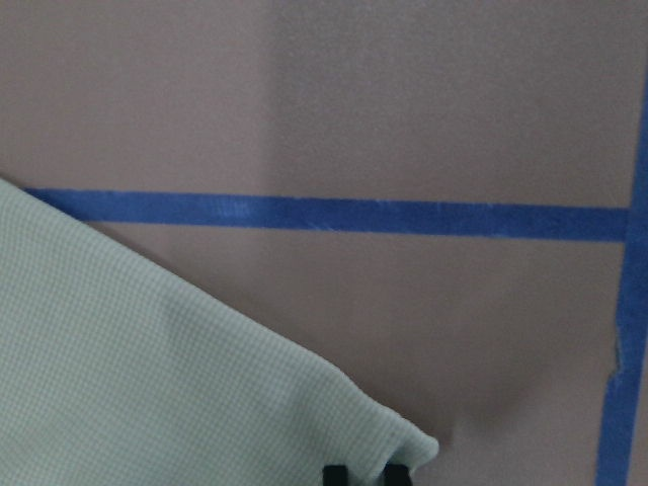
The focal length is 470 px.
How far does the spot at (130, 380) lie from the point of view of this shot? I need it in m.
0.149 meters
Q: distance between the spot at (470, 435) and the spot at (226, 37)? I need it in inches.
5.7 inches
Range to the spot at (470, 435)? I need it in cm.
15.0 centimeters
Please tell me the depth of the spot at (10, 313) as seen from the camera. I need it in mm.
152 millimeters
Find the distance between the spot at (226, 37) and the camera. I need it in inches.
5.5 inches
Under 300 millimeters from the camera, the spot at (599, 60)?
yep
